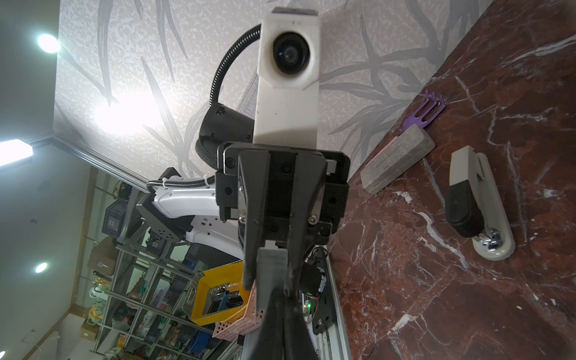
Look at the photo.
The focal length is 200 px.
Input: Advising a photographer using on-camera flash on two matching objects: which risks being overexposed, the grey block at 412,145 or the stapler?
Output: the stapler
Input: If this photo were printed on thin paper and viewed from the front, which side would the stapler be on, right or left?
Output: right
